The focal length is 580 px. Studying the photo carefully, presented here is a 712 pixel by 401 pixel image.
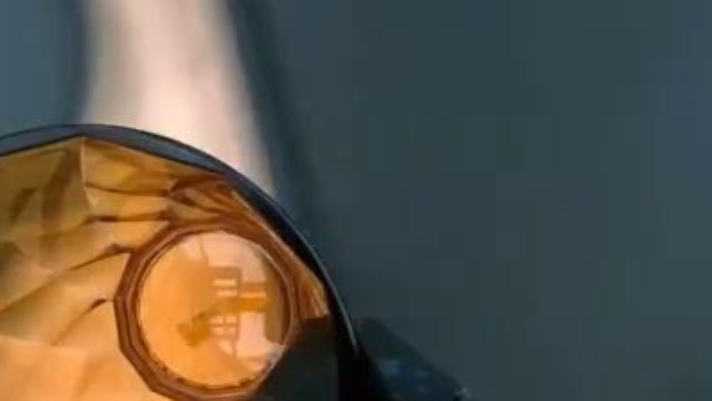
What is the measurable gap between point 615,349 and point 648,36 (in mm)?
142

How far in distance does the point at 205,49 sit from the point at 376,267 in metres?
0.127

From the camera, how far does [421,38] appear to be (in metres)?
0.275

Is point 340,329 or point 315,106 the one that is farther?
point 315,106

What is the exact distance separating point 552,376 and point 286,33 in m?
0.193

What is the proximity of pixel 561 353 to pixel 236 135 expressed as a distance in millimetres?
174

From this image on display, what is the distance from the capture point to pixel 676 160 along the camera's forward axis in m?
0.280

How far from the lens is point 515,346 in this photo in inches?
10.32

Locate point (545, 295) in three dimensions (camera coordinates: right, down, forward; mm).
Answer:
(84, 43, 270)

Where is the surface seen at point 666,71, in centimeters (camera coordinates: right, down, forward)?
(13.9, -5.8, 28.4)

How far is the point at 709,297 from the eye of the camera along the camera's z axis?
0.269 meters

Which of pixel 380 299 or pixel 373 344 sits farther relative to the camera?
pixel 380 299

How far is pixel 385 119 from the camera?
271 millimetres

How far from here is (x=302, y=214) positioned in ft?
0.862

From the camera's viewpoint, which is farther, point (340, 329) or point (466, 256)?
point (466, 256)

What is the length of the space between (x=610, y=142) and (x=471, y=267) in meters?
0.084

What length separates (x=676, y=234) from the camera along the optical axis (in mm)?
276

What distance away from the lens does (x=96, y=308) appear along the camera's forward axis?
120 mm

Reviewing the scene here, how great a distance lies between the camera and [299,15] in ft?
0.889

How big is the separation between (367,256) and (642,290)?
0.404 ft

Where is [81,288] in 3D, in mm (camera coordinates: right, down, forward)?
(-60, 19, 120)
